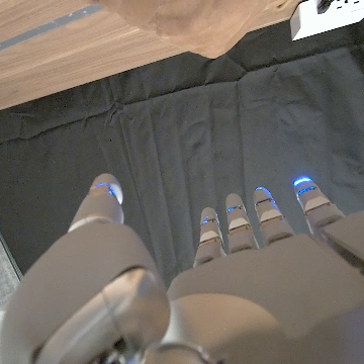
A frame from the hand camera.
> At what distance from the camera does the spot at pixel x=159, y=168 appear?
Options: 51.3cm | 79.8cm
79.8cm
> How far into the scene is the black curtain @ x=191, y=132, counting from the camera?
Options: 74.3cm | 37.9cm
74.3cm
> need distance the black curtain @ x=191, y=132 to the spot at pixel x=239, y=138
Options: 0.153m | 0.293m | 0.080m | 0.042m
0.153m
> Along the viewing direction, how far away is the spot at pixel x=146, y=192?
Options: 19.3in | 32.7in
32.7in
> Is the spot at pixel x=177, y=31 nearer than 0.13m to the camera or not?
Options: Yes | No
No
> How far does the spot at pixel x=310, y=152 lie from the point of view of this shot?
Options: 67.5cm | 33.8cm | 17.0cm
67.5cm
